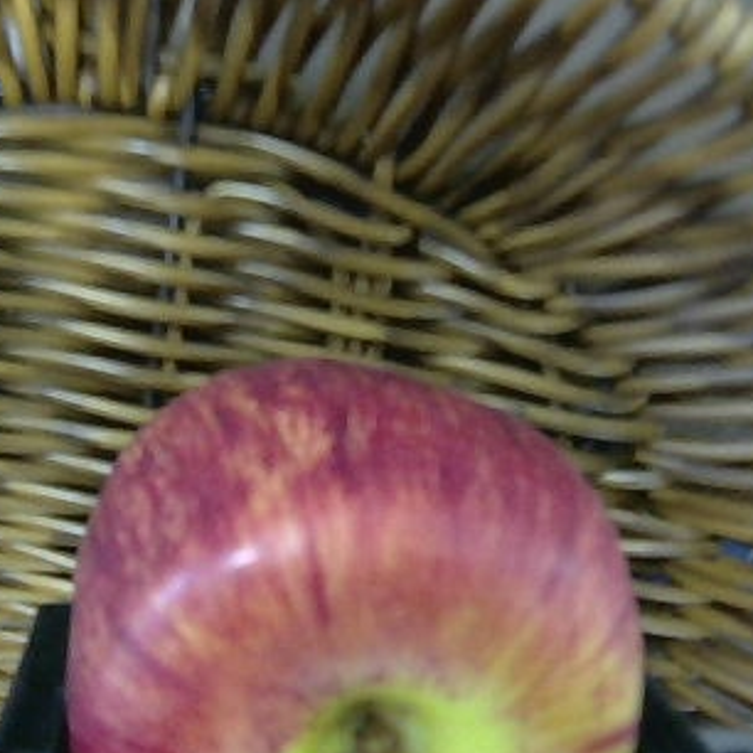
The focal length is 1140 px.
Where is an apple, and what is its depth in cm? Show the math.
Position in the image: (355, 648)
Opposite edges: (75, 621), (638, 621)
Size in the image = 638 − 75 = 563 px
Physical size ≈ 5.7 cm
Distance = focal length × physical size / size in the image = 1140 × 5.7 / 563 = 11.5 cm
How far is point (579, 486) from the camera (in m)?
0.12
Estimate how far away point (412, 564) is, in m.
0.11
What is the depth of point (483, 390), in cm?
17.1
